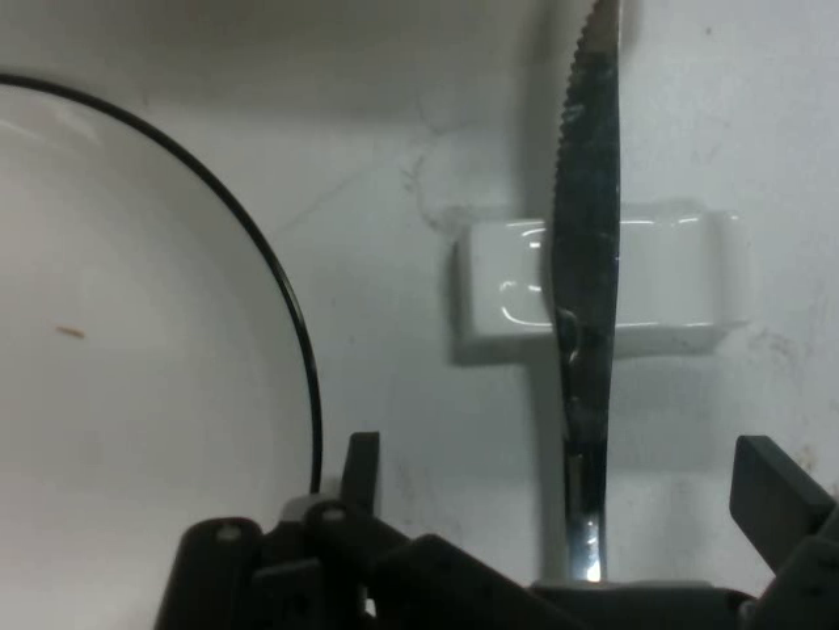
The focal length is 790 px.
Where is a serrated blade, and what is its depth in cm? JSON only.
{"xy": [586, 202], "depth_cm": 20.0}
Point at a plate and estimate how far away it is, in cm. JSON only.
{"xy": [161, 407], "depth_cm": 20.4}
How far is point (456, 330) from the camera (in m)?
0.212
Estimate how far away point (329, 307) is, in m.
0.212
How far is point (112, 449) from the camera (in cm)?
20.2
